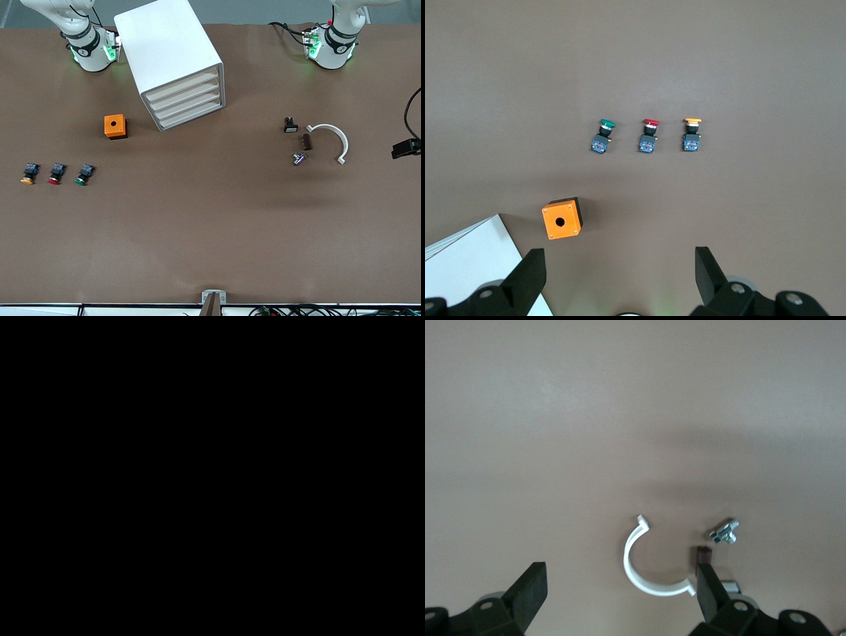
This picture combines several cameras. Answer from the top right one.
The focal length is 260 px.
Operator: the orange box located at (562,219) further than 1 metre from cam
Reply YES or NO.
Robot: NO
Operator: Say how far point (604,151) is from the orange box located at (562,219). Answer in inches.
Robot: My estimate is 7.7 inches.
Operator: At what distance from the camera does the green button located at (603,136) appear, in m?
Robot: 0.620 metres, roughly.
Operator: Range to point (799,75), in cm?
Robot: 61.9 centimetres.
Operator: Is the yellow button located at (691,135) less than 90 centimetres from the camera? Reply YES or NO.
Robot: YES
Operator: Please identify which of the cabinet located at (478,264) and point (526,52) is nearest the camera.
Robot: That would be the cabinet located at (478,264).
